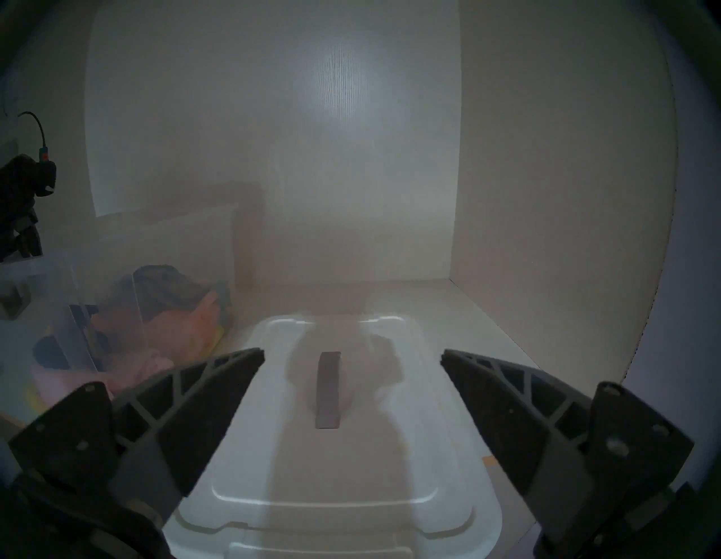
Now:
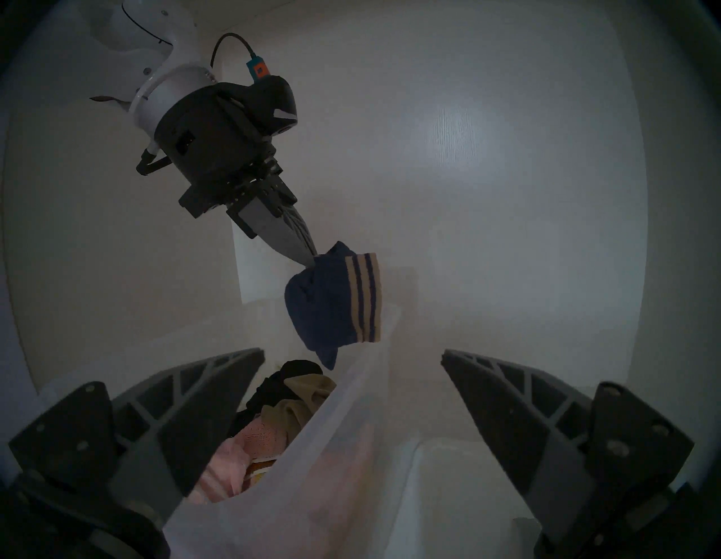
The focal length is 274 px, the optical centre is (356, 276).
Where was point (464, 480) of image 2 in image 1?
[291, 338]
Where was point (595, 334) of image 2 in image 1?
[415, 235]
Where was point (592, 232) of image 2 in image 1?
[407, 149]
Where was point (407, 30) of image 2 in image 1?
out of view
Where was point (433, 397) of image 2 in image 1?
[282, 295]
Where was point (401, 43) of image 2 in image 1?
out of view
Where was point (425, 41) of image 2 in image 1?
out of view
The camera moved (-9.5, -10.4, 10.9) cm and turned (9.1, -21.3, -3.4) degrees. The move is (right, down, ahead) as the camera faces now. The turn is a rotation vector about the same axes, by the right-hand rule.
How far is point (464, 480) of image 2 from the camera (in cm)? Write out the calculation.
Same point in image 1: (291, 338)
Lens distortion: too large to triangulate
Estimated depth ≈ 33.4 cm
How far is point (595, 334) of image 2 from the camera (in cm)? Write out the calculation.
Same point in image 1: (415, 235)
Lens distortion: too large to triangulate
Estimated depth ≈ 50.0 cm
